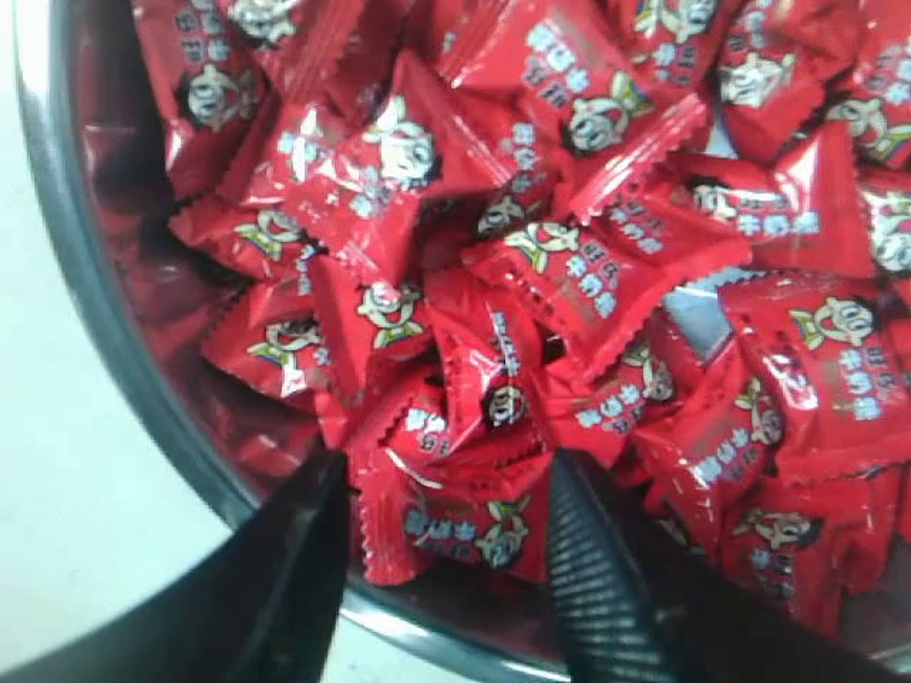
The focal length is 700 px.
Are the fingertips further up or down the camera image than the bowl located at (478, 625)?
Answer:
In the camera image, the fingertips appear further up.
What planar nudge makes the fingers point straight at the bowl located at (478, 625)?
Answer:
0.6cm to the right and 3.7cm down.
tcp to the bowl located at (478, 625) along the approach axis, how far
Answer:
Roughly 0.9cm ahead of the tips.
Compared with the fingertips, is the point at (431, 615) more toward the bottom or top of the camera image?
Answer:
The point at (431, 615) is closer to the bottom edge than the fingertips.
